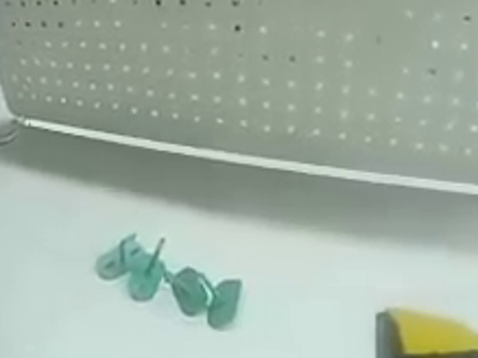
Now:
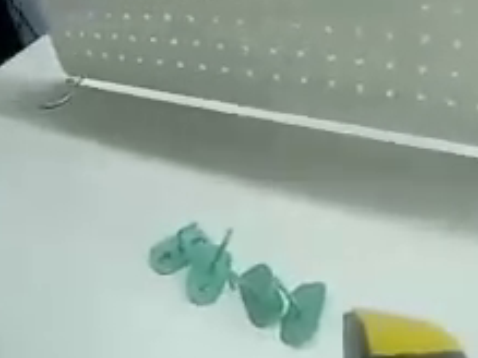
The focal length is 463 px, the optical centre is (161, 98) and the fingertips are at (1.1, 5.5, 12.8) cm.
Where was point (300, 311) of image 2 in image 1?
[222, 301]
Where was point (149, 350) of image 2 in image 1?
[100, 338]
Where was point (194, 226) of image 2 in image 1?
[133, 238]
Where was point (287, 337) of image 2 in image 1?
[213, 322]
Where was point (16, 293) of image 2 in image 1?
out of view
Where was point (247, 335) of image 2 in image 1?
[180, 323]
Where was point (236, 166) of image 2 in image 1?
[166, 192]
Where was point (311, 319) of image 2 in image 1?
[230, 307]
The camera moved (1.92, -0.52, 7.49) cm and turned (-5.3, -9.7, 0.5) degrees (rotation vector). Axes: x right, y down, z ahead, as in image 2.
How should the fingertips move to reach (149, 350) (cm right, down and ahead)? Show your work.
Match in image 1: (100, 338)
Lens distortion: large, but it mostly cancels out here
Corrected for the turn = (100, 338) rotated by (5.3, 9.7, -0.5) degrees = (181, 285)
Shift in y = 285 − 350 = -65 px
Pixels from centre = 285 − 98 = 187 px
Depth = (focal length × move down − pixels from centre × move ahead) / shift = (463 × (-0.52) − 187 × 7.49) / (-65) = (-240.76 − 1400.63) / (-65) = -1641.39 / (-65) = 25.3 cm
Right of the camera ≈ -0.7 cm
Down from the camera ≈ 15.4 cm
From the fingertips = (right, down, depth) − fingertips = (-0.7, 15.4, 25.3) − (1.1, 5.5, 12.8) = (-1.8, 9.9, 12.5) cm
Between the fingers? no
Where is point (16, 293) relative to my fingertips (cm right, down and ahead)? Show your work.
Match in image 1: out of view, so can't triangulate
Depth ≈ 32.2 cm
Right of the camera ≈ -11.2 cm
Down from the camera ≈ 15.1 cm
From the fingertips = (right, down, depth) − fingertips = (-11.2, 15.1, 32.2) − (1.1, 5.5, 12.8) = (-12.3, 9.6, 19.4) cm
Between the fingers? no
